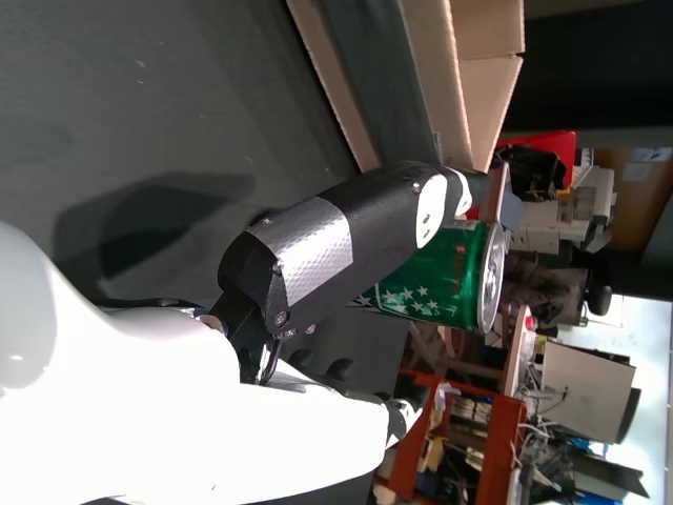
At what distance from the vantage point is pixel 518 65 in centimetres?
38.3

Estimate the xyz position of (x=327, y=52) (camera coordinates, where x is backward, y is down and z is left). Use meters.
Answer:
(-0.252, -0.125, 0.008)

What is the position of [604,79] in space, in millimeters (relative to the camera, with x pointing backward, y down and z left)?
(-2507, -1079, -1620)

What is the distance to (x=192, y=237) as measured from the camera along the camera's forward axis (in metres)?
0.201

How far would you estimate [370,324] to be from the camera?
39.3 cm

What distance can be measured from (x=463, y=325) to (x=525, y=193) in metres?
1.974

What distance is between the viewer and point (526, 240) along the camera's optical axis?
13.323 ft

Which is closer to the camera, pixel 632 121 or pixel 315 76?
pixel 315 76

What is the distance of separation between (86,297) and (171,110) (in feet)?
0.287

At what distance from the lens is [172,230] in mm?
190

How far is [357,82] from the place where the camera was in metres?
0.263

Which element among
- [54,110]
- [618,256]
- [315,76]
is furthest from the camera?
[618,256]

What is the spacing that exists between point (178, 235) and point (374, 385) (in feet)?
0.943

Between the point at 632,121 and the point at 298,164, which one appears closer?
the point at 298,164

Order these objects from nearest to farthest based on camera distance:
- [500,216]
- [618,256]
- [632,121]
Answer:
[500,216], [632,121], [618,256]

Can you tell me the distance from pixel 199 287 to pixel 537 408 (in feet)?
6.646

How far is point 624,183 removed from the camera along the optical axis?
3778mm

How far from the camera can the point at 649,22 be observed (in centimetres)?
216.9

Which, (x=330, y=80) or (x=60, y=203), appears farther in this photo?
(x=330, y=80)

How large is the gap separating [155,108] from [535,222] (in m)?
4.157

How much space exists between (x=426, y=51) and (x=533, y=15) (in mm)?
2667

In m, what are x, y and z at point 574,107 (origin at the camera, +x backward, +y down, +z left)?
(-2.762, -0.995, -1.583)

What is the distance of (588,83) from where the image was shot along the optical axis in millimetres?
2566
